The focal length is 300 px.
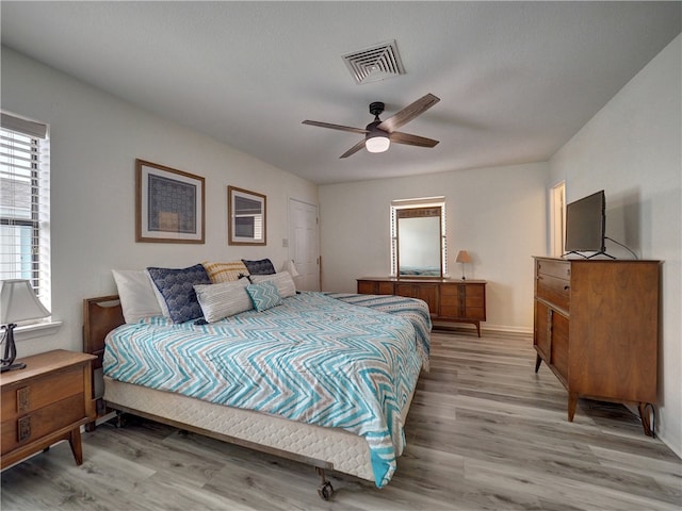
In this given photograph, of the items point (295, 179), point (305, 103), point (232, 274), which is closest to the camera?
point (305, 103)

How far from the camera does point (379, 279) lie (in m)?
4.92

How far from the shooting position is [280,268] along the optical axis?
4512 millimetres

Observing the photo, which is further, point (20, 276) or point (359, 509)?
point (20, 276)

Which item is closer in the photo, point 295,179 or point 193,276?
point 193,276

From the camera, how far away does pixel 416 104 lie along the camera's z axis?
6.84ft

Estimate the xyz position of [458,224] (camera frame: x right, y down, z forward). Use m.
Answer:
(1.88, -0.50, 4.80)

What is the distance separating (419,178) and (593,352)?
3548mm

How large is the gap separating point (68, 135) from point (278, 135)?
5.68 feet

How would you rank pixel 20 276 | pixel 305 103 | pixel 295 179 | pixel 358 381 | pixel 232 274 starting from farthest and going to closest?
pixel 295 179, pixel 232 274, pixel 305 103, pixel 20 276, pixel 358 381

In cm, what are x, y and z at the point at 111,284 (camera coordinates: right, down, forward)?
(-182, 23, 238)

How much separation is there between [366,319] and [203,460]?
4.57 feet

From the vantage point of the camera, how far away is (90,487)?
1639 millimetres

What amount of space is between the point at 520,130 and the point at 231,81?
2889mm

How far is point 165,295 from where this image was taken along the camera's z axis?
2.36 m

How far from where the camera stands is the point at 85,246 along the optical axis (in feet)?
7.28

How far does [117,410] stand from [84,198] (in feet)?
5.13

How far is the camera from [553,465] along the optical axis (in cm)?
175

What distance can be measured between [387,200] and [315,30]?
3648 millimetres

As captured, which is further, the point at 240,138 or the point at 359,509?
the point at 240,138

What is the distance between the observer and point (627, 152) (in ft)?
7.73

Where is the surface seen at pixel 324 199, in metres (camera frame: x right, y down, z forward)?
(-0.31, -1.05, 5.65)

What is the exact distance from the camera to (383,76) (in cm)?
214
